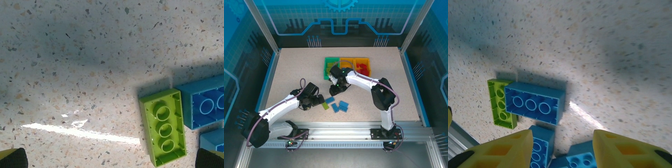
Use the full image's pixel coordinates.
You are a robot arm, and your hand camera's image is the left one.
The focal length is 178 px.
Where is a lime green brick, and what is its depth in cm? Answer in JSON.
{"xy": [163, 128], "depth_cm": 15.2}
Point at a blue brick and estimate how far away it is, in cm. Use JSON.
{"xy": [218, 100], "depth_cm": 14.6}
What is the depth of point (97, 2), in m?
0.118
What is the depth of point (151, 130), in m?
0.150
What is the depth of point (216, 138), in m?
0.160
